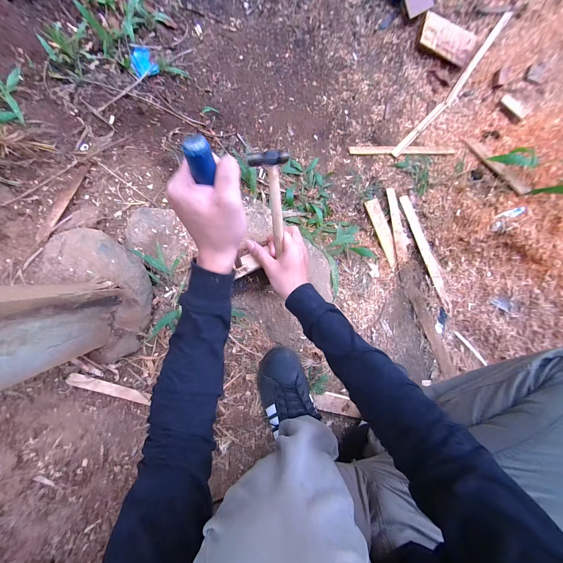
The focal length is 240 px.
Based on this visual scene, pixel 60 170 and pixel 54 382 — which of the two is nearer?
pixel 54 382

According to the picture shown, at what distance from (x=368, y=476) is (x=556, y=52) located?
1789 millimetres

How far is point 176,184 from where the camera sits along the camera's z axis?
0.230 m

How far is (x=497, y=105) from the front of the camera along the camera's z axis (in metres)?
0.991

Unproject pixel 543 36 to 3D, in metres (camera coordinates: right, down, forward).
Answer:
(1.106, -1.036, 1.014)

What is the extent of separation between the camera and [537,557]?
0.577 feet

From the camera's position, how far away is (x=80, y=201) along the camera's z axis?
501 mm

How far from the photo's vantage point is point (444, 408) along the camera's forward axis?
0.419m

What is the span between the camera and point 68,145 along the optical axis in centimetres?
52.5

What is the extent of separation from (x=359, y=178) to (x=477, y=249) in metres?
0.443

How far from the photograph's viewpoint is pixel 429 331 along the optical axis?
0.724m

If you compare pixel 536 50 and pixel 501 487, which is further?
pixel 536 50

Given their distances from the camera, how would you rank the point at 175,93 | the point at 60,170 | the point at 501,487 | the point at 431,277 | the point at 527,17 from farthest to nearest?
the point at 527,17, the point at 431,277, the point at 175,93, the point at 60,170, the point at 501,487

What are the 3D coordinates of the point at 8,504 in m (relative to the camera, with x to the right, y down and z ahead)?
(-0.421, 0.344, 0.370)

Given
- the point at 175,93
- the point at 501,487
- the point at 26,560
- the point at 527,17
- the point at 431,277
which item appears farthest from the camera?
the point at 527,17

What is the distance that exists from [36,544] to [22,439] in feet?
0.553

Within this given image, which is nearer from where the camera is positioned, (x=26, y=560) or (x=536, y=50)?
(x=26, y=560)

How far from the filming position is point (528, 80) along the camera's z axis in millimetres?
1022

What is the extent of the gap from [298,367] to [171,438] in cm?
26.9

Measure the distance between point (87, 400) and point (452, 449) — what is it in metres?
0.550

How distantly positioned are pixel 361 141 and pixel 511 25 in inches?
34.81

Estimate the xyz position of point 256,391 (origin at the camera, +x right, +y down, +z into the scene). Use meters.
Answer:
(-0.055, 0.242, 0.529)

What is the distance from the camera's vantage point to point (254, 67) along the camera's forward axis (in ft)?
2.488
